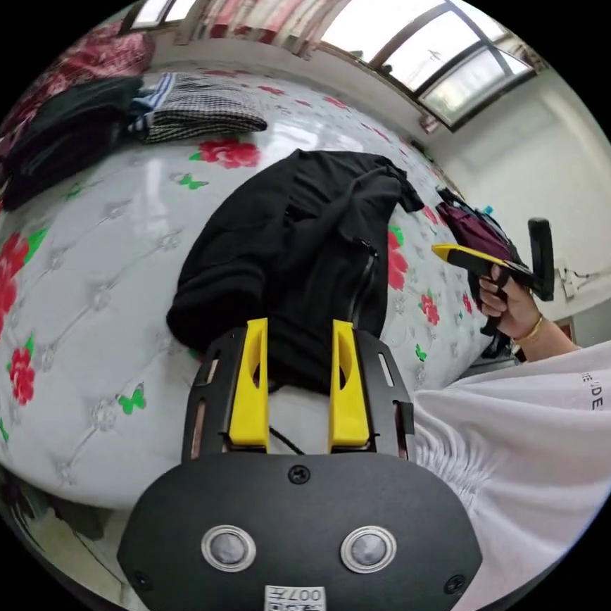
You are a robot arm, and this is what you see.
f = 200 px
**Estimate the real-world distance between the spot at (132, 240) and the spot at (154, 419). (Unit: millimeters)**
223 millimeters

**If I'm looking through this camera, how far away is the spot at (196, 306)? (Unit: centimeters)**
17.2 centimeters

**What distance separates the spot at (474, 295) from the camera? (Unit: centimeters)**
60.1 centimeters

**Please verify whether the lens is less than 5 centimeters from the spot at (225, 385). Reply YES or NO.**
NO

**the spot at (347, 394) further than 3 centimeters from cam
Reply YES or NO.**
YES

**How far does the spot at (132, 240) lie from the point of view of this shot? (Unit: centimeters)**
19.5 centimeters

